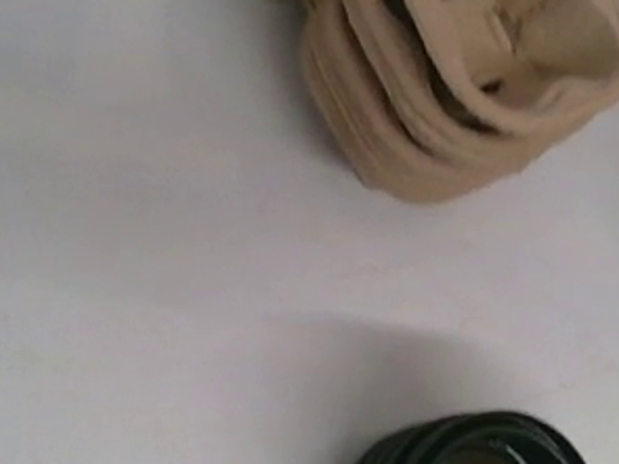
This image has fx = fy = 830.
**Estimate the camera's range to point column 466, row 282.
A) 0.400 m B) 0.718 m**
A) 0.400 m

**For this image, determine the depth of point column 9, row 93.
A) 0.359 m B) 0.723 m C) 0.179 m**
A) 0.359 m

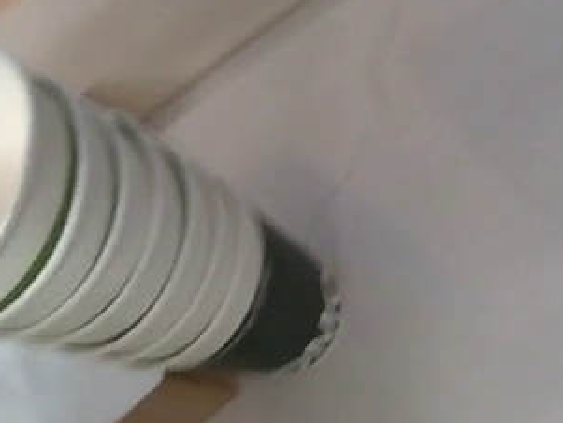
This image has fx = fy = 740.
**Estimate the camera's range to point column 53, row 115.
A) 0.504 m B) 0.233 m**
B) 0.233 m

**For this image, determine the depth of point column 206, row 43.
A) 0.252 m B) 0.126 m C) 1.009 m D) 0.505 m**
D) 0.505 m

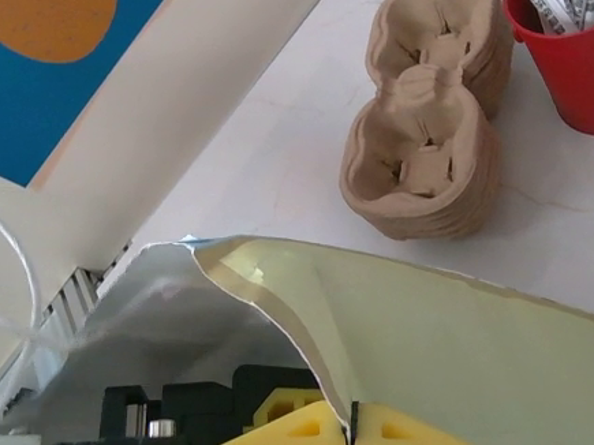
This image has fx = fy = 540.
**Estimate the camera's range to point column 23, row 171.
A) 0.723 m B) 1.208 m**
A) 0.723 m

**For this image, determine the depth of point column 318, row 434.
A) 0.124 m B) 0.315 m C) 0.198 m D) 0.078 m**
D) 0.078 m

